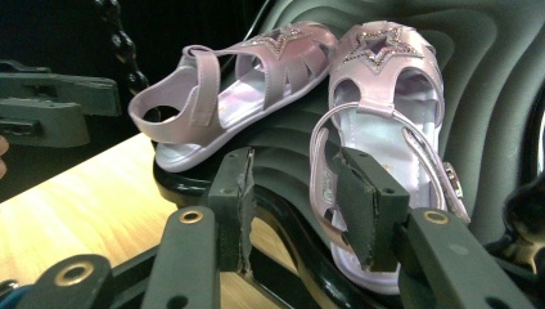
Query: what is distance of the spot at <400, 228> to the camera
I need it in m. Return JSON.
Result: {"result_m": 0.072}
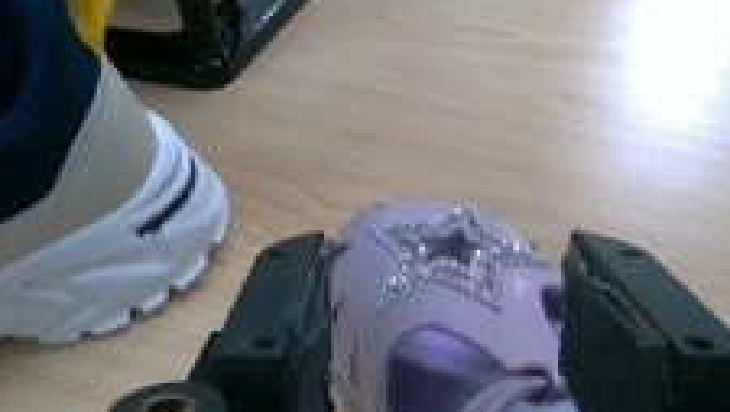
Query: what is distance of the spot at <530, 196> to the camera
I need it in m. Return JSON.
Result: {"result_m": 0.279}
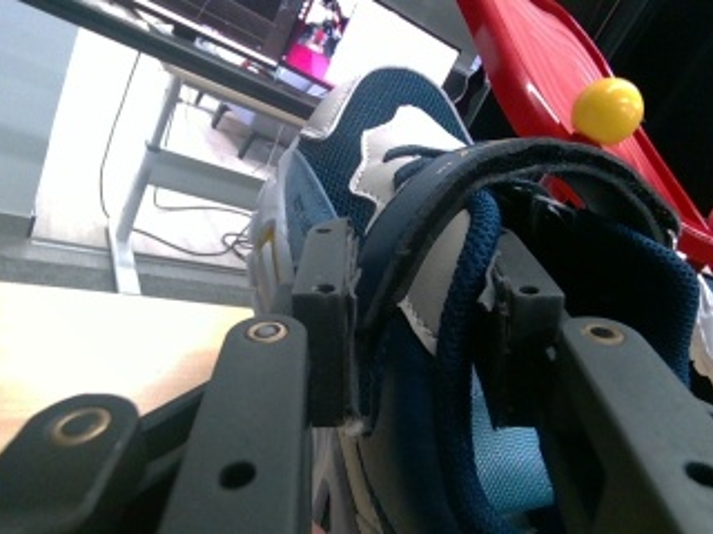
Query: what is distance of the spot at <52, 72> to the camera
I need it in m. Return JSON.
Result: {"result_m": 1.355}
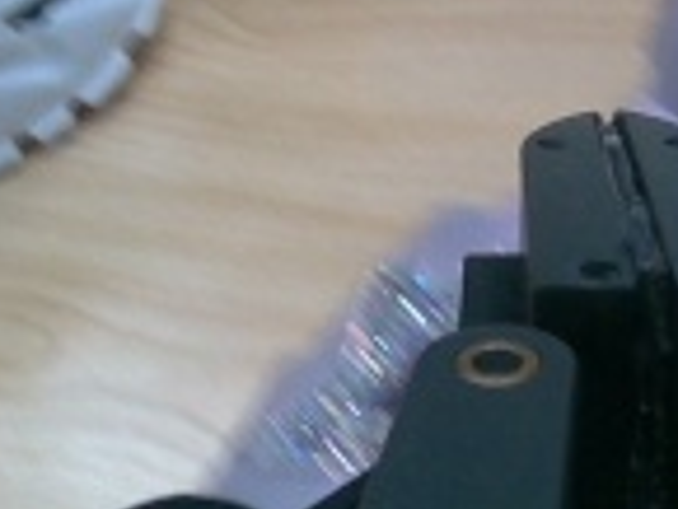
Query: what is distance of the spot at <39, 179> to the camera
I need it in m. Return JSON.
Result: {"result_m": 0.249}
